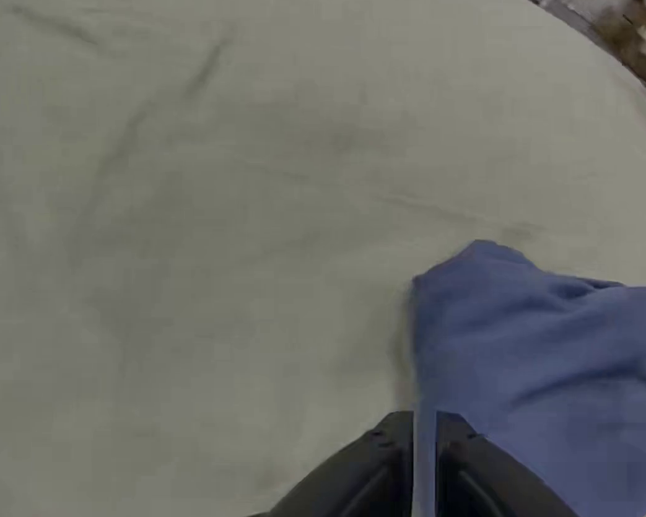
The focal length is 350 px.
Along the camera's viewing axis, pixel (428,359) is 19.4 centimeters out.
Comparing pixel (142,176) with pixel (560,238), the nearer to the camera is pixel (142,176).
The estimated distance from pixel (428,359) to pixel (142,176) is 22.6 centimeters.
The depth at pixel (245,55) is 31.3 centimeters.
Between pixel (448,186) and pixel (157,271), the distance is 22.6 centimeters.
Taking depth into account, pixel (170,389) and pixel (245,55) are 29.8 centimeters apart.
From the viewpoint of this photo, pixel (170,389) is 17.3 centimeters away.
Measured from the camera, pixel (157,271) is 20.3 centimeters away.
